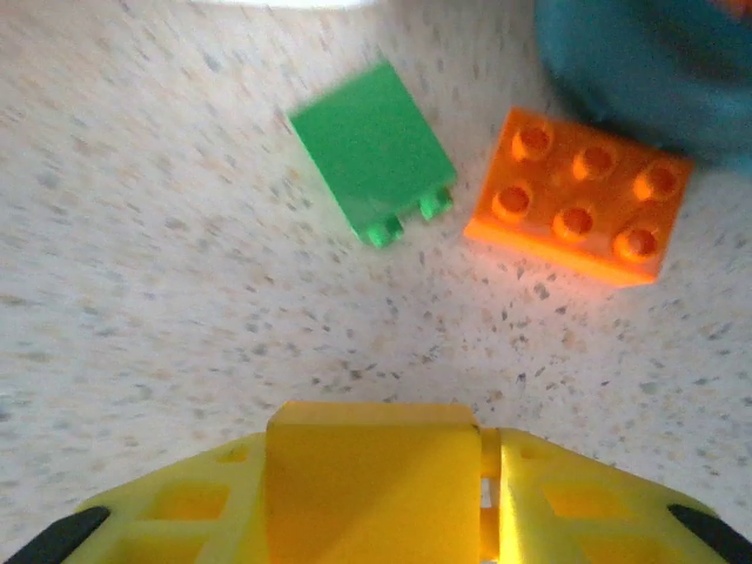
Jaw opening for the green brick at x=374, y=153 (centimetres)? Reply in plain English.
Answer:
roughly 3.1 cm
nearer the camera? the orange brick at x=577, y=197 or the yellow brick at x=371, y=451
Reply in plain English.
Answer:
The yellow brick is nearer the lens.
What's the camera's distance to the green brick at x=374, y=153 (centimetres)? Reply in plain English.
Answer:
The camera is 12.2 cm from the green brick at x=374, y=153.
